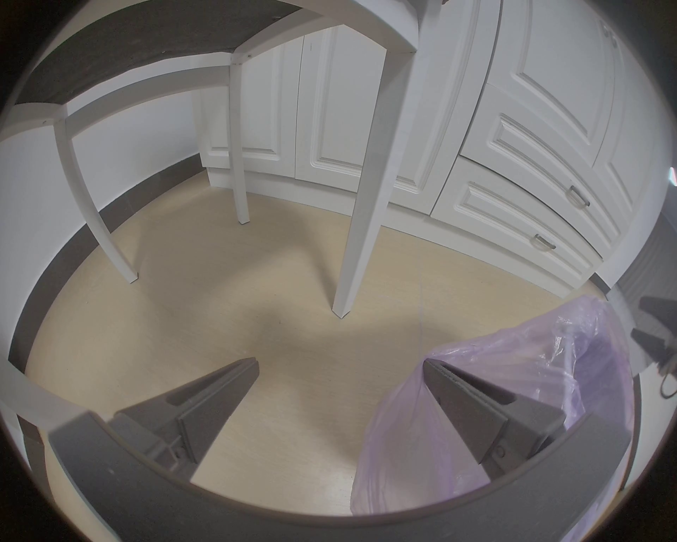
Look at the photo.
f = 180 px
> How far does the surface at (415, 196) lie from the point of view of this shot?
441 mm
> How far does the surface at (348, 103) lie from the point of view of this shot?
323 mm
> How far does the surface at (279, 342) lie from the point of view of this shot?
275 mm
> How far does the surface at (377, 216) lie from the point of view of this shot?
178 mm
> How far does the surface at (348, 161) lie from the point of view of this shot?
425 mm
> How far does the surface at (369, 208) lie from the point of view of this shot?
168 mm
